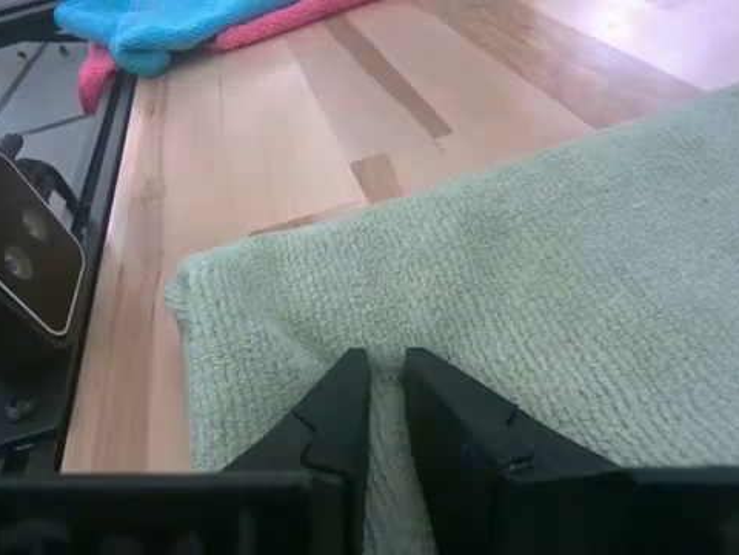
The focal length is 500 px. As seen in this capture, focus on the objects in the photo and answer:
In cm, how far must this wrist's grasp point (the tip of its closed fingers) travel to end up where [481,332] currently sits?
2.6

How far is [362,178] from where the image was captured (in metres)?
0.184

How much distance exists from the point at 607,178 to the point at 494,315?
0.066 metres

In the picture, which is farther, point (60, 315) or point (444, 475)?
point (60, 315)

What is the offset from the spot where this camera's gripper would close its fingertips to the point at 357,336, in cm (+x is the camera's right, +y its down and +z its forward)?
(-0.7, -0.5, 1.4)

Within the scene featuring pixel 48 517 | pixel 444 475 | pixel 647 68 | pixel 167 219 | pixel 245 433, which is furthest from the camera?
pixel 647 68

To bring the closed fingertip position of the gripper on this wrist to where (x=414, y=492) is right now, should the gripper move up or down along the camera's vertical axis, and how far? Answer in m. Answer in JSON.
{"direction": "down", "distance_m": 0.022}

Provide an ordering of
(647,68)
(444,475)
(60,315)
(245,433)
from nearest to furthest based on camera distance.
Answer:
(444,475), (245,433), (60,315), (647,68)

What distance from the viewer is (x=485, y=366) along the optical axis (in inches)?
4.50

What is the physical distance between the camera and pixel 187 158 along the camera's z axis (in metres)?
0.210

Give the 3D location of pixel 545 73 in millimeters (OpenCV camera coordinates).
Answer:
(78, -90, 226)

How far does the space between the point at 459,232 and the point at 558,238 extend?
2.7 cm

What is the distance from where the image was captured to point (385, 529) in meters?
0.090

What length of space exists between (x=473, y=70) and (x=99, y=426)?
0.693 feet

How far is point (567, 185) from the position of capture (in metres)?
0.156

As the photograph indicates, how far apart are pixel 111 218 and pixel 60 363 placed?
0.232 feet

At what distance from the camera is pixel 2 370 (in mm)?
123

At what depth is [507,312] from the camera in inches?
4.91

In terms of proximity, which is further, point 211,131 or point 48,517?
point 211,131

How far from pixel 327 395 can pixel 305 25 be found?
291 millimetres

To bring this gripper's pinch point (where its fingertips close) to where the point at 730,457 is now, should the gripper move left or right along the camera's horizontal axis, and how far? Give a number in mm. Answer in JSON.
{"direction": "right", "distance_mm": 64}

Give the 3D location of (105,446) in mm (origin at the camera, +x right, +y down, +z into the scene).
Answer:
(-63, 40, 115)

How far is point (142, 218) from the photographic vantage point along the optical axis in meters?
0.181

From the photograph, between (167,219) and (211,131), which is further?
(211,131)

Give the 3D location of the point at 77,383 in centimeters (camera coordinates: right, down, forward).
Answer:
(-7.9, 2.9, 13.1)

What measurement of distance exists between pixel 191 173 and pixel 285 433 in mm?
160

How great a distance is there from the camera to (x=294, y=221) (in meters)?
0.169
